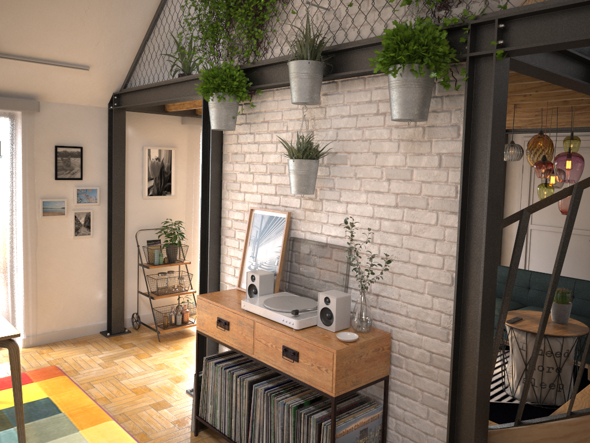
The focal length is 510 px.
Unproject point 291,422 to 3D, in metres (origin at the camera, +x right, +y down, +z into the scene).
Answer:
(-0.02, 1.19, 2.72)

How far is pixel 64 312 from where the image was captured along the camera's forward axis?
5.16 meters

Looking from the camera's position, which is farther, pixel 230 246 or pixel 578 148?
pixel 578 148

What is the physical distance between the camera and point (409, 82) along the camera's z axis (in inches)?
91.6

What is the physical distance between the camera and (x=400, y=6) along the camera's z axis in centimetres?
253

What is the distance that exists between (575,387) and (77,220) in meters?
4.55

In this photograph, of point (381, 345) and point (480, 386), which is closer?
point (480, 386)

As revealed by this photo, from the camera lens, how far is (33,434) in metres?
3.36

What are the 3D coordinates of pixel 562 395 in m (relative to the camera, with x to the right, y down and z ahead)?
(2.08, 1.53, 3.98)

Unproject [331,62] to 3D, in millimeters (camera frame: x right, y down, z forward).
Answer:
(211, -806, 2991)

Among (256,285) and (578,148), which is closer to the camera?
(256,285)

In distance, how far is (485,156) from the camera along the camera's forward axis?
230 centimetres

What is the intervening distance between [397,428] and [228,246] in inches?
70.5

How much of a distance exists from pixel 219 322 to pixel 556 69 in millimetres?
2429

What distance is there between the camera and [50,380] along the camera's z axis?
13.7 ft

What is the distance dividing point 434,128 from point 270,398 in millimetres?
1709

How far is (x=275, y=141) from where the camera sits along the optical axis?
3.44 m

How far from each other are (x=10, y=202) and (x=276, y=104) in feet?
9.61

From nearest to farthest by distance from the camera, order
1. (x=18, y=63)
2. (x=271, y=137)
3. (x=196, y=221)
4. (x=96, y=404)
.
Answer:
(x=271, y=137) → (x=96, y=404) → (x=18, y=63) → (x=196, y=221)

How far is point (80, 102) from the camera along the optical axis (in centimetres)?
510

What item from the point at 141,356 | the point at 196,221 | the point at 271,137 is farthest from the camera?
the point at 196,221

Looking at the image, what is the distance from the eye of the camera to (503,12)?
7.29 feet

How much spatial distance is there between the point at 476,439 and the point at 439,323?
0.53 m
